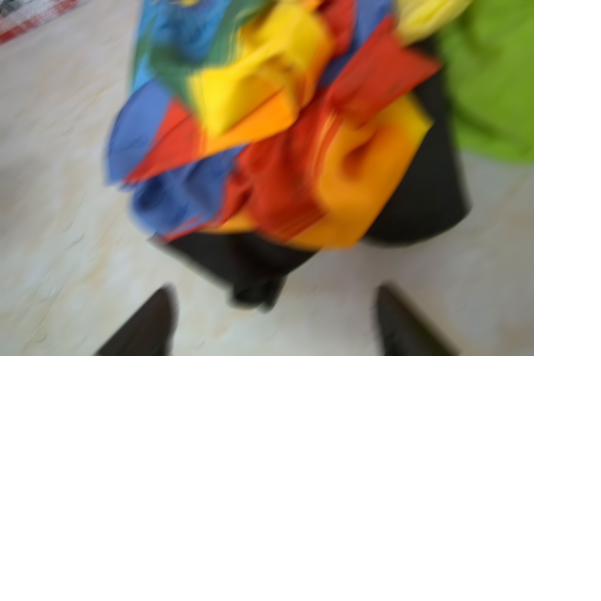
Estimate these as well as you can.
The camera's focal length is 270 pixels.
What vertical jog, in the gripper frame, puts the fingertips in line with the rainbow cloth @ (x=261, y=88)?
0.055m up.
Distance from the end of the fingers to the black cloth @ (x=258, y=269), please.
0.075m.
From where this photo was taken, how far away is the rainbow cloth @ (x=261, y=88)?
0.123m.
